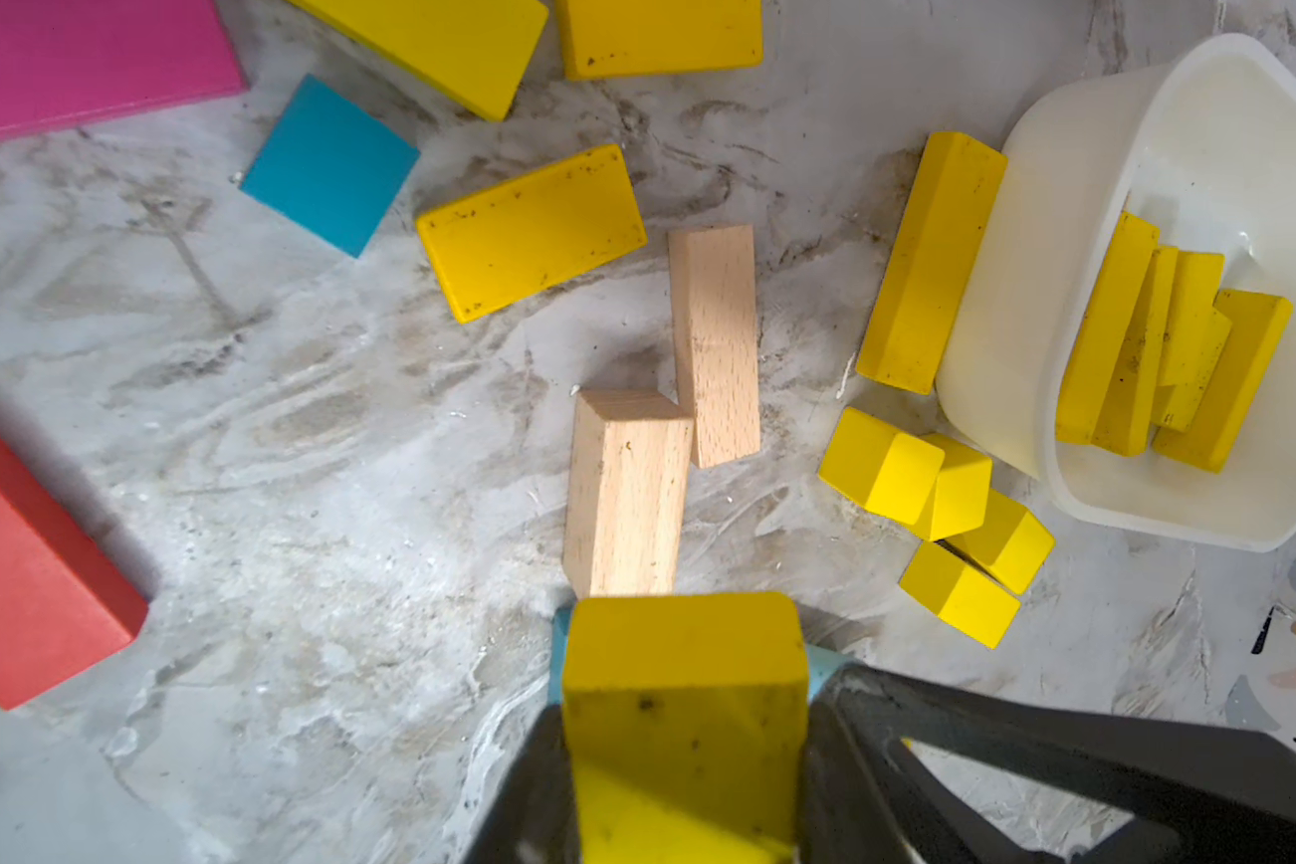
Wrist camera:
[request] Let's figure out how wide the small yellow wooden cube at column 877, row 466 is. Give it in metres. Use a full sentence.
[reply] A grasp on the small yellow wooden cube at column 877, row 466 requires a jaw opening of about 0.029 m.
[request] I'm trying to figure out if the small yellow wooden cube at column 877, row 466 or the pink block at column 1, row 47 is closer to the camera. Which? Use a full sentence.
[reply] Of the small yellow wooden cube at column 877, row 466 and the pink block at column 1, row 47, the shallower in depth is the pink block.
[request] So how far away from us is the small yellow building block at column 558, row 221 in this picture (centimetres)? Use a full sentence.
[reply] Relative to the camera, the small yellow building block at column 558, row 221 sits at a depth of 18.6 cm.
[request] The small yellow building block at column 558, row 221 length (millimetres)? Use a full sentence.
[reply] The estimated length of the small yellow building block at column 558, row 221 is 58 mm.
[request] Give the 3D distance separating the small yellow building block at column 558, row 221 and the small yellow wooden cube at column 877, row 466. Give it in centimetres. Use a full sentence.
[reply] The real-world distance between the small yellow building block at column 558, row 221 and the small yellow wooden cube at column 877, row 466 is approximately 14.0 cm.
